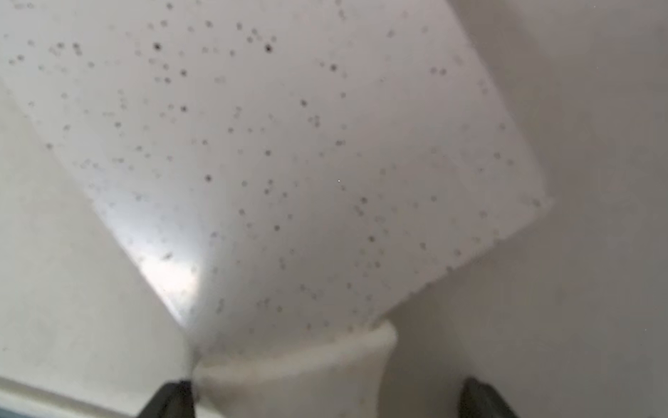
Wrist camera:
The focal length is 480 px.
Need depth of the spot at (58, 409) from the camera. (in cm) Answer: 11.7 centimeters
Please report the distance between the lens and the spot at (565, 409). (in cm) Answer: 11.1 centimeters
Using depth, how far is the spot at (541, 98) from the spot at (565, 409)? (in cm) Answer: 6.4 centimeters
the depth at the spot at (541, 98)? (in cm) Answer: 8.5 centimeters
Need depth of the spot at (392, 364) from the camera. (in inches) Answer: 4.2 inches
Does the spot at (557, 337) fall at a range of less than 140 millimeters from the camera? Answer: yes
